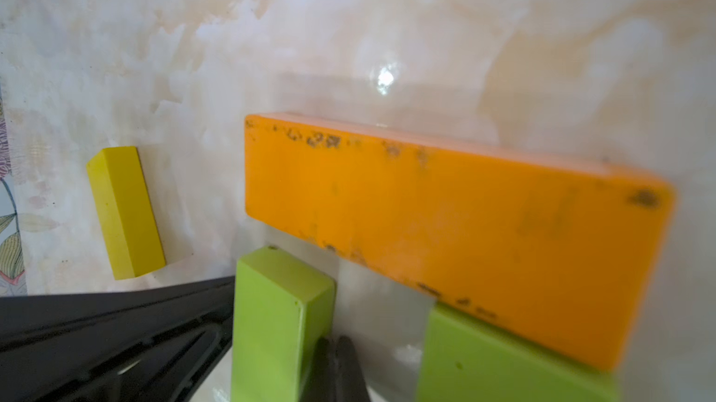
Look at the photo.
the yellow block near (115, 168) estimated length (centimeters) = 5.9
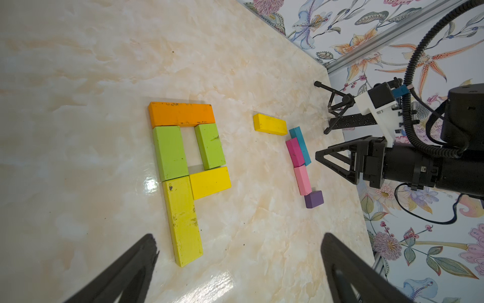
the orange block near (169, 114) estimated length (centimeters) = 8.5
